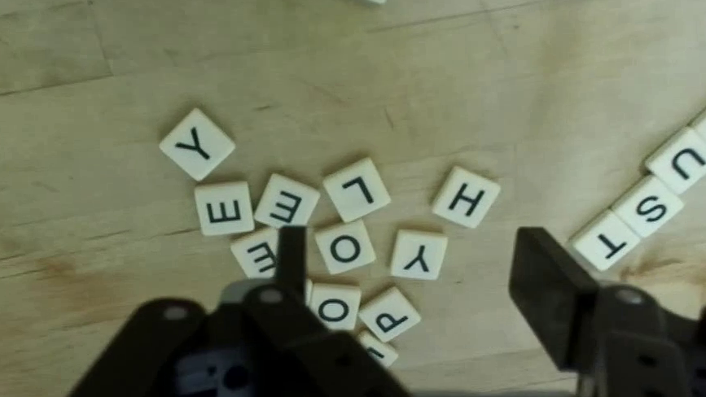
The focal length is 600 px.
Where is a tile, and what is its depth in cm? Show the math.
Position in the image: (195, 145)
Endpoints: (177, 125), (217, 165)
Size in the image = sqrt((217 - 177)^2 + (165 - 125)^2) = 57 px
Actual size: about 1.9 cm
Distance = focal length * actual size / size in the image = 600 * 1.9 / 57 = 20.0 cm
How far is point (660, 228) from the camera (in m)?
0.23
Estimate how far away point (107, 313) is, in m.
0.23
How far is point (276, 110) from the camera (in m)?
0.20
